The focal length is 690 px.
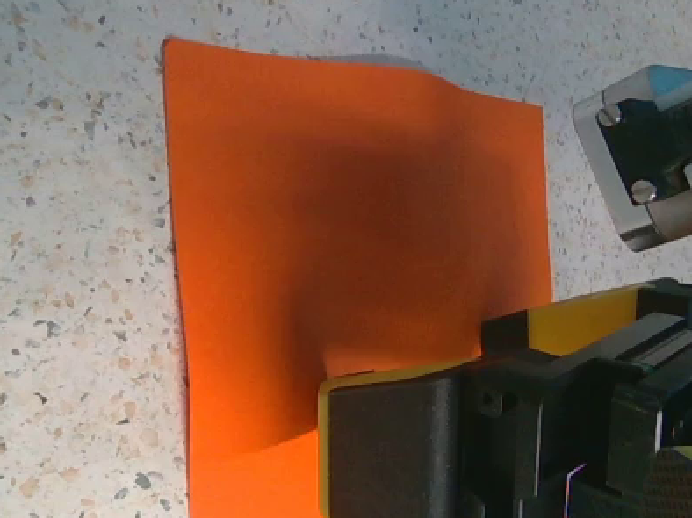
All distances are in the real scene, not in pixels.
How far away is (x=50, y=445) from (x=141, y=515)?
0.101ft

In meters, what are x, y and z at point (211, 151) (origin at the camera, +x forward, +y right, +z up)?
(0.182, -0.036, 0.029)

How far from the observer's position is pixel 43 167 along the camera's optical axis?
15.0cm

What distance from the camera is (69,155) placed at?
154 millimetres

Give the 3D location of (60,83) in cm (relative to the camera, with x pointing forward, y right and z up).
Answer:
(15.2, -6.6, 4.1)

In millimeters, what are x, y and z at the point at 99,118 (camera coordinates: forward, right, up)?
(159, -59, 34)

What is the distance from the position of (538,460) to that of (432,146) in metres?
0.14

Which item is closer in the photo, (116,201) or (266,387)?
(116,201)

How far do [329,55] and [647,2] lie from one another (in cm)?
27.1

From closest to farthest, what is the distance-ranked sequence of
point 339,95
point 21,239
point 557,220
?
point 21,239 < point 339,95 < point 557,220

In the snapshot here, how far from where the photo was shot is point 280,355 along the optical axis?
0.652ft

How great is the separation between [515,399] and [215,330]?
3.15 inches

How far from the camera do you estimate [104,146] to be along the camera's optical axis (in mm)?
160

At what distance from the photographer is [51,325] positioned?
151 mm

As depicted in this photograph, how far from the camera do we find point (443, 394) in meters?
0.15

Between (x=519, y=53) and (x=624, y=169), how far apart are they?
0.489ft

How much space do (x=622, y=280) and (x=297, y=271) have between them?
226mm

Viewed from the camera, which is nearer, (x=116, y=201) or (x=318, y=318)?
(x=116, y=201)

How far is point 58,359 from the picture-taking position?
152 millimetres

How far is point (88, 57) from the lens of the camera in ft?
0.52

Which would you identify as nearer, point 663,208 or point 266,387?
point 663,208

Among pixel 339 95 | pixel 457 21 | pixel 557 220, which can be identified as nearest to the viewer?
pixel 339 95

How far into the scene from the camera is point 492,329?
0.27 meters
